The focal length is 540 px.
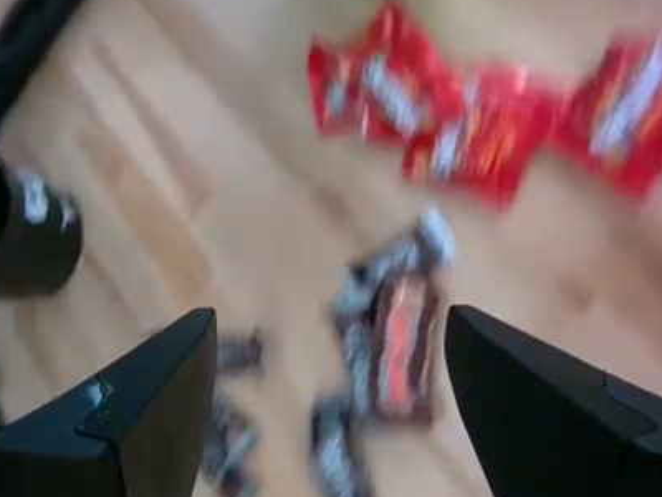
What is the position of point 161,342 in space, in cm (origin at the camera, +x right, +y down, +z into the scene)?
(-2.7, 1.5, 8.5)

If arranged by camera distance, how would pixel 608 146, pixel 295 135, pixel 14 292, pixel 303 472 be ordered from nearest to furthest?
pixel 608 146
pixel 303 472
pixel 295 135
pixel 14 292

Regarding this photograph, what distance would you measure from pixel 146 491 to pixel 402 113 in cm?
30.0

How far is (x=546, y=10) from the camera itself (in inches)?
12.99

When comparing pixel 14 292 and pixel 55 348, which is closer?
pixel 14 292

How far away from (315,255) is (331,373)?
0.081m

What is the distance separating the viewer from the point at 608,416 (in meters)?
0.065

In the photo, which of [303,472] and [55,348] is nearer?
[303,472]

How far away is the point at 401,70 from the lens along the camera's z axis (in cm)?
33.9

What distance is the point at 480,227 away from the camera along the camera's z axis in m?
0.331

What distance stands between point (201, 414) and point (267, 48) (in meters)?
0.376

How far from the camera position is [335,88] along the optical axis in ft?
1.218

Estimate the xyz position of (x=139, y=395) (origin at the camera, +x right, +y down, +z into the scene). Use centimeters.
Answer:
(-2.4, 1.9, 6.7)

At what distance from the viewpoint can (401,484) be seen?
331 mm

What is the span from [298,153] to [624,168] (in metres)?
0.207

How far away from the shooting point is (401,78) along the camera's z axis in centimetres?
33.8

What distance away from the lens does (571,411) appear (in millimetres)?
69

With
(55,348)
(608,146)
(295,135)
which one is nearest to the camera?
(608,146)

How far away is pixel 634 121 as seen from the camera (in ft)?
0.956

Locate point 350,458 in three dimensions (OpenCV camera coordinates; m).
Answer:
(0.011, 0.129, 0.334)

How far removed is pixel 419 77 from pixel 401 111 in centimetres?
2.4

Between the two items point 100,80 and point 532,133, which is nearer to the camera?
point 532,133

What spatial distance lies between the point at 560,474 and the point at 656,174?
0.267 m
